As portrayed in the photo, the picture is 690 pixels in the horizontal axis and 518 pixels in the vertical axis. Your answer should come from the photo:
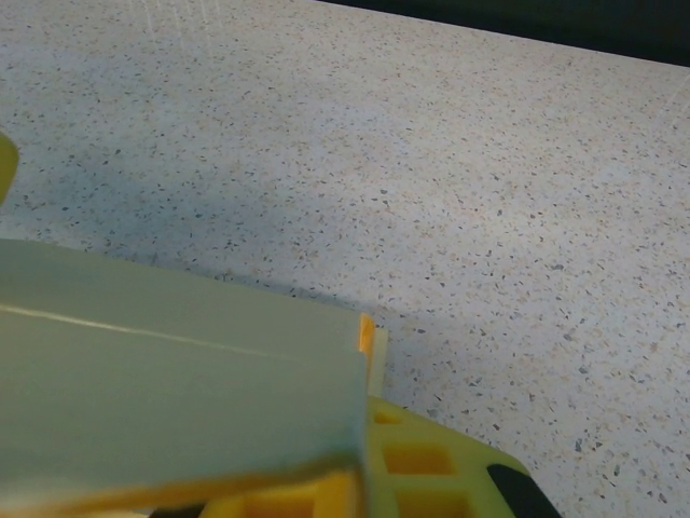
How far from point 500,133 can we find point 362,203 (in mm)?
131

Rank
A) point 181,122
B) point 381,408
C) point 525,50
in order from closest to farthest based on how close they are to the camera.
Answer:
point 381,408
point 181,122
point 525,50

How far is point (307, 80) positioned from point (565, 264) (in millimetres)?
232

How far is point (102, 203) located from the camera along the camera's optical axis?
0.787 feet

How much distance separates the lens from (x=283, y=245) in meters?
0.231

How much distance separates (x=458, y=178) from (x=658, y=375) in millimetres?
152

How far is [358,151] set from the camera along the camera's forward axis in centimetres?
28.3

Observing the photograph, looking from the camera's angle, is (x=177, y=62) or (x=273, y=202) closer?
(x=273, y=202)

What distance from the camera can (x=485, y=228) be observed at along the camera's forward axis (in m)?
0.250

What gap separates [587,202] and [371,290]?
0.161 metres

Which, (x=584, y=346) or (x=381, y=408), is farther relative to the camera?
(x=584, y=346)

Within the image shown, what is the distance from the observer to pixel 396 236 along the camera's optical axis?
0.789 ft

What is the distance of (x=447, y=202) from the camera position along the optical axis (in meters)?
0.260

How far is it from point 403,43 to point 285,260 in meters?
0.265

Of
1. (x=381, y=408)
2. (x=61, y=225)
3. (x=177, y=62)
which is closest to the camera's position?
(x=381, y=408)

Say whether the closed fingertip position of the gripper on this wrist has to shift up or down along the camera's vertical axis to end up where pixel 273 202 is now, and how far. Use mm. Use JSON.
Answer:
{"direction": "up", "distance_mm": 71}

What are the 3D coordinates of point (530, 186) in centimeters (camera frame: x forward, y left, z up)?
(27.5, -12.1, 5.0)

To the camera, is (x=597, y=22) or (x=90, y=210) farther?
(x=597, y=22)

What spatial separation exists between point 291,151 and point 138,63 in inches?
6.36

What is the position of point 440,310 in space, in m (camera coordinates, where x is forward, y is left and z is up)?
(0.213, -0.047, -0.024)

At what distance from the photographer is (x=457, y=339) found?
20.4cm

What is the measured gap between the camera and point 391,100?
12.73 inches

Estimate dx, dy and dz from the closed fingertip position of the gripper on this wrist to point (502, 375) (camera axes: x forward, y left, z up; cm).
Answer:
(10.1, -7.1, -1.7)

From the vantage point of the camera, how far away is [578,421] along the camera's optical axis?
0.184m

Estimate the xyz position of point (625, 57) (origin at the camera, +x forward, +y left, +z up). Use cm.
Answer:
(39.7, -26.6, 19.6)

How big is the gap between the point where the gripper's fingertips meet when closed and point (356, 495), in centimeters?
3.6

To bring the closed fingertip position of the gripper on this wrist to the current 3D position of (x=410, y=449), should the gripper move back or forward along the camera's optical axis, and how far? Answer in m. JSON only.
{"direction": "back", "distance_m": 0.022}
